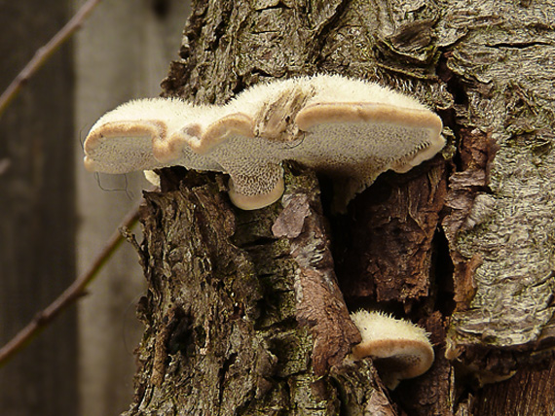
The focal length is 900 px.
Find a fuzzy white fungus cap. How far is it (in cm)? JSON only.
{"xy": [272, 136], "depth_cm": 24.1}
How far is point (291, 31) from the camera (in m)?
0.297
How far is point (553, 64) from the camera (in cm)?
27.9
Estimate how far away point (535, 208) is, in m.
0.265
